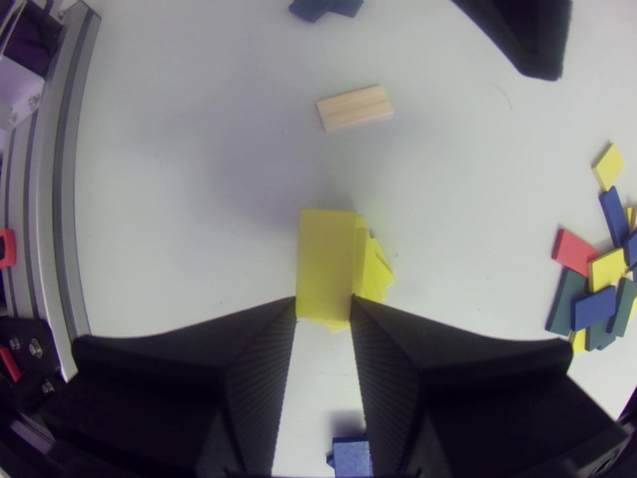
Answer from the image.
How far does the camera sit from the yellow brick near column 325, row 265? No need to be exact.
Roughly 13cm from the viewpoint.
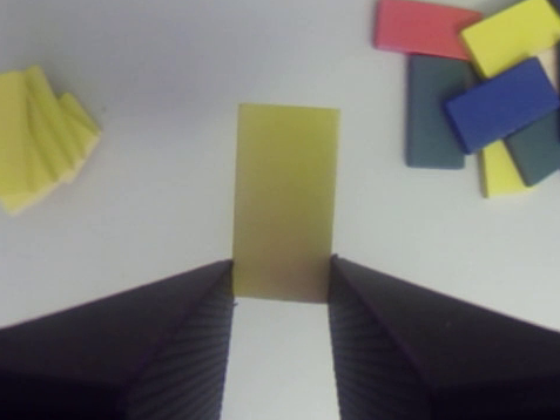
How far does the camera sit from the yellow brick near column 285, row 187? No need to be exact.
Roughly 12cm from the viewpoint.
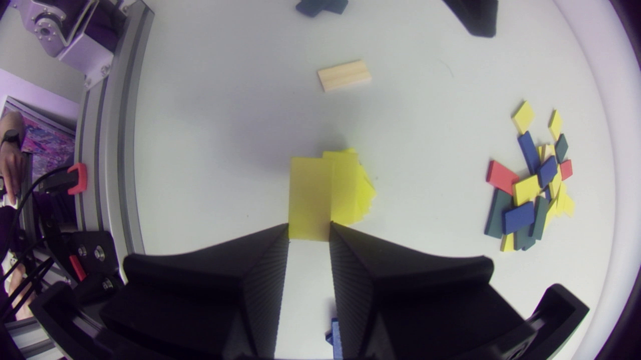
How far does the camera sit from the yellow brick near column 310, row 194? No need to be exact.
Roughly 13cm from the viewpoint.
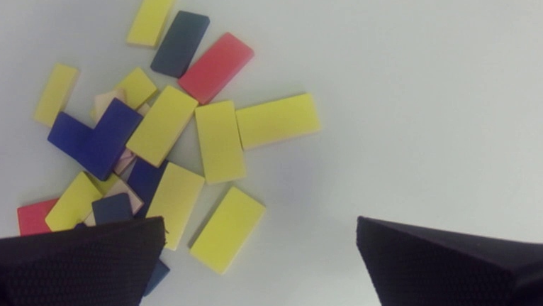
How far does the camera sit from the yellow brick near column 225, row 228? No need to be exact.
Roughly 16cm from the viewpoint.
